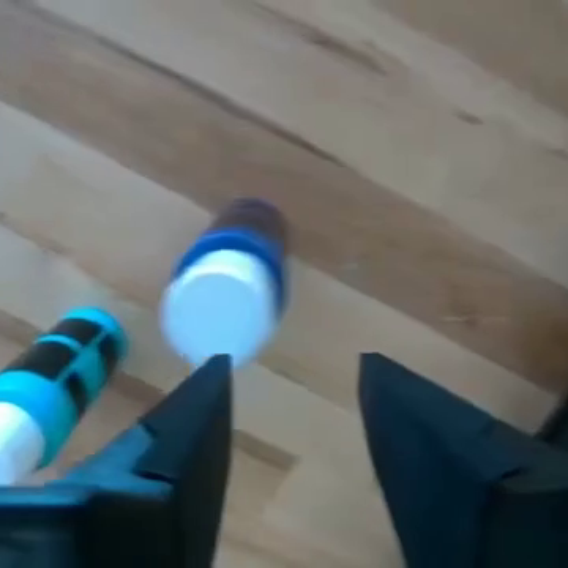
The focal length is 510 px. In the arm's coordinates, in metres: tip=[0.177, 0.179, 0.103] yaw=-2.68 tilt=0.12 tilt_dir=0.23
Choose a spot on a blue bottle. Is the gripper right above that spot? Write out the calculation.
Blue bottle: pixel (223, 292)
Spot straight below the gripper: (313, 239)
Gap right in the picture ≈ -0.020 m
Gap up in the picture ≈ 0.011 m, after correcting for the viewing angle (in raw pixels, the point is below the landing spot)
Picture right, in the arm's axes = (cos(yaw), sin(yaw)) = (cos(-2.68), sin(-2.68)) = (-0.895, -0.445)
Picture up, in the arm's axes = (-sin(yaw), cos(yaw)) = (0.445, -0.895)
Move = gap right * picture right + gap up * picture up = -0.020 * (-0.895, -0.445) + 0.011 * (0.445, -0.895) = (0.023, -0.001) m
Goal = tip + move = (0.177, 0.179) + (0.023, -0.001) = (0.200, 0.178) m
Length of the move = sqrt(0.023^2 + (-0.001)^2) = 0.023 m
Lined up (within 0.02 m)? 0.023 >= 0.02, so no
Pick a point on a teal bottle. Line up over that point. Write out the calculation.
Teal bottle: pixel (27, 396)
Spot straight below the gripper: (313, 239)
Gap right in the picture ≈ -0.089 m
Gap up in the picture ≈ -0.035 m
Picture right, in the arm's axes = (cos(yaw), sin(yaw)) = (cos(-2.68), sin(-2.68)) = (-0.895, -0.445)
Picture up, in the arm's axes = (-sin(yaw), cos(yaw)) = (0.445, -0.895)
Move = gap right * picture right + gap up * picture up = -0.089 * (-0.895, -0.445) + (-0.035) * (0.445, -0.895) = (0.064, 0.071) m
Goal = tip + move = (0.177, 0.179) + (0.064, 0.071) = (0.241, 0.250) m
Length of the move = sqrt(0.064^2 + 0.071^2) = 0.096 m
Already lined up (within 0.02 m)? 0.096 >= 0.02, so no
